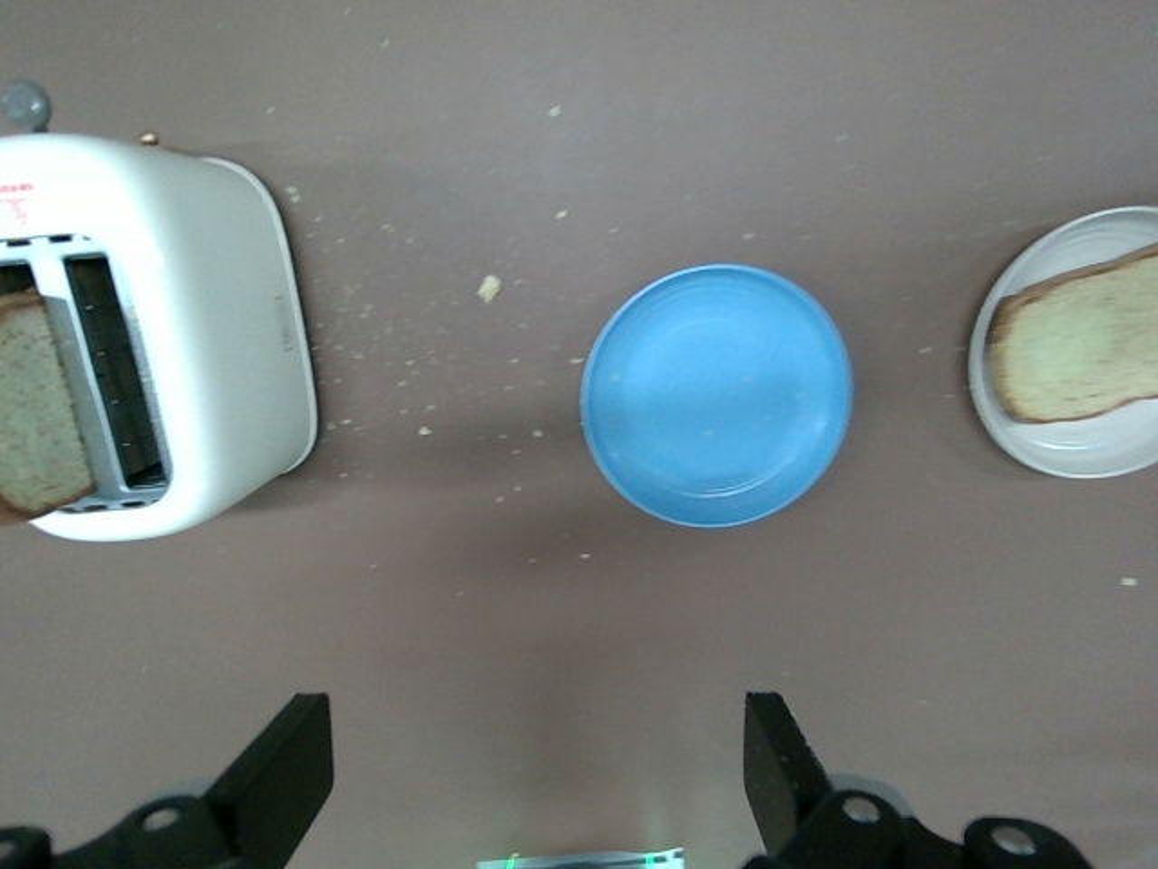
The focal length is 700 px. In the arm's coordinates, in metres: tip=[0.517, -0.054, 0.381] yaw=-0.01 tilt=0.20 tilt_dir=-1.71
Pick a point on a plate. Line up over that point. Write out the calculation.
Plate: pixel (717, 379)
Where the gripper would land: (583, 383)
Error right in the picture ≈ 0.101 m
Error up in the picture ≈ -0.003 m
Picture right, in the arm's axes = (cos(yaw), sin(yaw)) = (cos(-0.01), sin(-0.01)) = (1.000, -0.010)
Picture up, in the arm's axes = (-sin(yaw), cos(yaw)) = (0.010, 1.000)
Move = error right * picture right + error up * picture up = 0.101 * (1.000, -0.010) + (-0.003) * (0.010, 1.000) = (0.101, -0.004) m
New position = tip + move = (0.517, -0.054) + (0.101, -0.004) = (0.618, -0.058) m
Length of the move = sqrt(0.101^2 + (-0.004)^2) = 0.101 m
Lined up before moving (within 0.02 m)? 0.101 >= 0.02, so no
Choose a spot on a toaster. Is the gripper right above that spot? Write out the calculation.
Toaster: pixel (154, 248)
Where the gripper would land: (583, 383)
Error right in the picture ≈ -0.218 m
Error up in the picture ≈ 0.104 m
Picture right, in the arm's axes = (cos(yaw), sin(yaw)) = (cos(-0.01), sin(-0.01)) = (1.000, -0.010)
Picture up, in the arm's axes = (-sin(yaw), cos(yaw)) = (0.010, 1.000)
Move = error right * picture right + error up * picture up = -0.218 * (1.000, -0.010) + 0.104 * (0.010, 1.000) = (-0.217, 0.106) m
New position = tip + move = (0.517, -0.054) + (-0.217, 0.106) = (0.300, 0.052) m
Length of the move = sqrt((-0.217)^2 + 0.106^2) = 0.242 m
Lined up (within 0.02 m)? 0.242 >= 0.02, so no
